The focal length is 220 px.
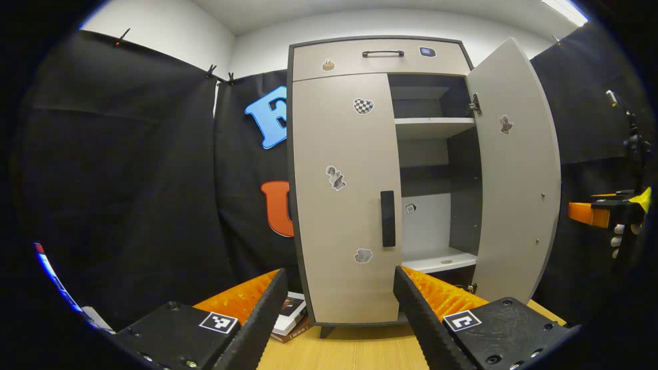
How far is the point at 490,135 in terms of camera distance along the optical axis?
1.288ft

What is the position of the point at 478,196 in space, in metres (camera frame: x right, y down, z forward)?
(0.423, 0.042, 0.498)

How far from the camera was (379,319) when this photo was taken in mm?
494

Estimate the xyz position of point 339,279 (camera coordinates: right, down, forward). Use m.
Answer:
(0.025, 0.278, 0.502)

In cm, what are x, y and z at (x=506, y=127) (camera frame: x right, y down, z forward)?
(37.4, -13.8, 31.9)

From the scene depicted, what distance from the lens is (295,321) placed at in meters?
0.578

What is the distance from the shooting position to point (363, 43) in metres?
0.480

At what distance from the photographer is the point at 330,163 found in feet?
1.622

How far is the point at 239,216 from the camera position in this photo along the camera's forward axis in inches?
40.46

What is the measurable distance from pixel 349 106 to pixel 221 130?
0.807 metres

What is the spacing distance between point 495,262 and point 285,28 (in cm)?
204.0

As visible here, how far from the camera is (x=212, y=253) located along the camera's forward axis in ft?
2.838

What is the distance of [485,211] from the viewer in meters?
0.448

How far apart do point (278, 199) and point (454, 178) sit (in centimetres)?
78.7

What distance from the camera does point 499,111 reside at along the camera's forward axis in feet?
1.083

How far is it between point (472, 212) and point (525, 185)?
0.905 ft

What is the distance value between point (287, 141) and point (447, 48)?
23.09 inches

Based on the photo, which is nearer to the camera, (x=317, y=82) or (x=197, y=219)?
(x=317, y=82)

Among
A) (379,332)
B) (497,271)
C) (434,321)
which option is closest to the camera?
(434,321)

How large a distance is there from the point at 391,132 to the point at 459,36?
1486 mm

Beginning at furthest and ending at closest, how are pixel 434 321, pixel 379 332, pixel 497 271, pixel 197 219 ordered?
pixel 197 219
pixel 379 332
pixel 497 271
pixel 434 321

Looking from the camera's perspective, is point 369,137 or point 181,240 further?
point 181,240

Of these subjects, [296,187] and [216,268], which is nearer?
[296,187]
